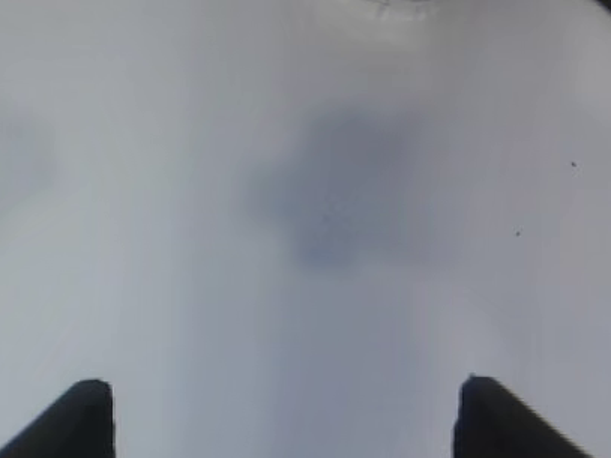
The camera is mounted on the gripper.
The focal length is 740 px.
**Say which is more distant from the camera: the spot at pixel (161,418) or the spot at pixel (565,218).**
spot at pixel (565,218)

**Tell me how far into the scene the spot at pixel (470,340) sits, measured from the camera. (in centimeters) Leave out the unit.**
31.5

**How far away from the viewer does the spot at pixel (542,122) sit in centimeters? Leave out the unit.**
33.0

**Now determine: the spot at pixel (527,422) or the spot at pixel (364,24), which is farther from the camera?**
spot at pixel (364,24)

**need distance the spot at pixel (470,340) to the spot at pixel (527,422)
(in centimeters) Leave out the unit.**
21.6

**Given 53 centimeters, is the spot at pixel (149,173) nearer the camera than that?**
yes

